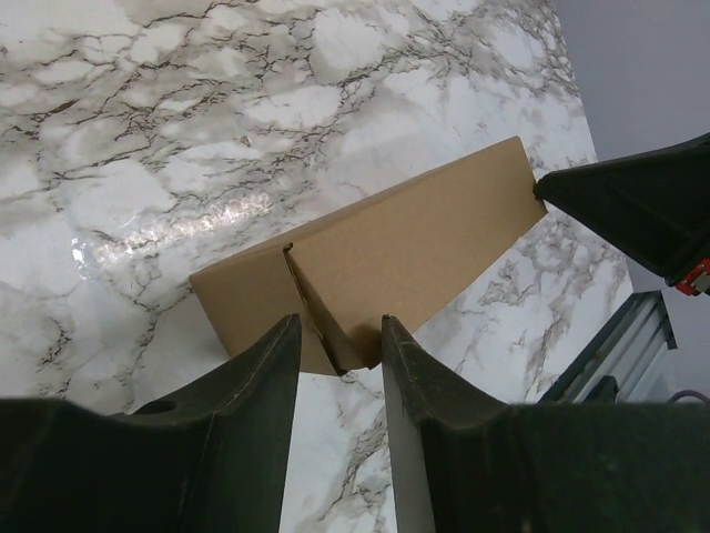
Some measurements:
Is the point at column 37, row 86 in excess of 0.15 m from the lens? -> Yes.
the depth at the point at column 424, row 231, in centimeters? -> 18.3 cm.
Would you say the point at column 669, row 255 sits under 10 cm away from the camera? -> No.
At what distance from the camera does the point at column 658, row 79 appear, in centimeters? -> 52.2 cm.
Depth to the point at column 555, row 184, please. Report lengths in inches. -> 9.7 in.
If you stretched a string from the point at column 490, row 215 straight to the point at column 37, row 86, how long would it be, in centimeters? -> 21.3 cm.
